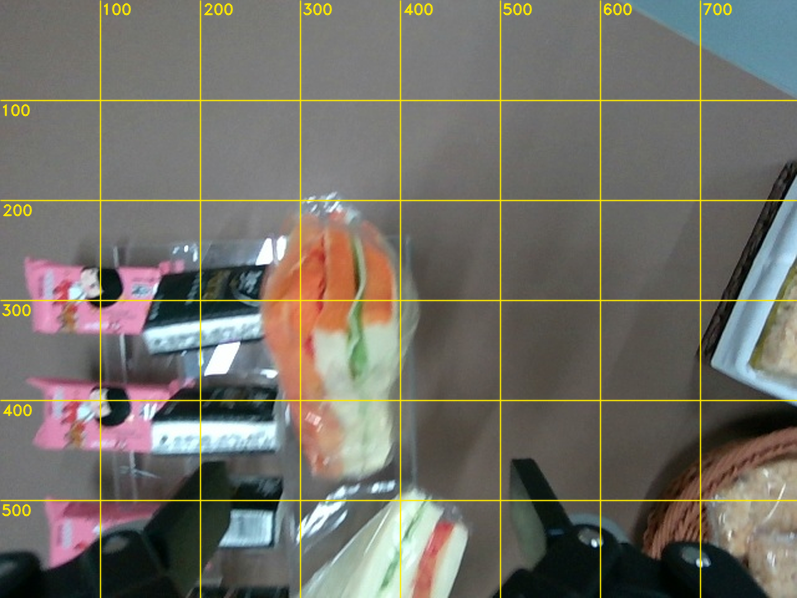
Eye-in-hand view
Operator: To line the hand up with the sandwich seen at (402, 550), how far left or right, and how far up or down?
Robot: Shift it 9 millimetres to the right and 97 millimetres down.
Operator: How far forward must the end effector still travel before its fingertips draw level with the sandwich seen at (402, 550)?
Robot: The sandwich seen at (402, 550): 96 millimetres.
